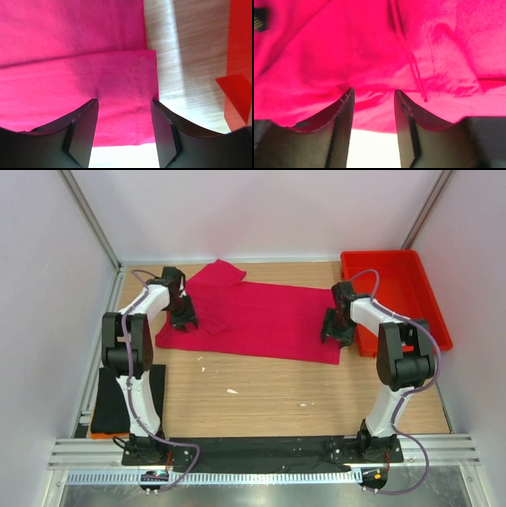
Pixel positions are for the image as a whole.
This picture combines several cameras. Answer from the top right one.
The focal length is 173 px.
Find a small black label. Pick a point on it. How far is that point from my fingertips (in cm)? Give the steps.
Where the fingertips would meet: pixel (375, 91), depth ≈ 14.9 cm
Small black label: pixel (254, 18), depth ≈ 10.7 cm
Forward = object depth - fingertip depth = 10.7 - 14.9 = -4.2 cm
Right of the fingertips ≈ -7.6 cm
Down from the fingertips ≈ -5.1 cm
Distance = √(forward² + right² + down²) = √((-4.2)² + (-7.6)² + (-5.1)²) = 10.1 cm
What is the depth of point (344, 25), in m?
0.125
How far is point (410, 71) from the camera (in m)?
0.165
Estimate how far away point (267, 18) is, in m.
0.110
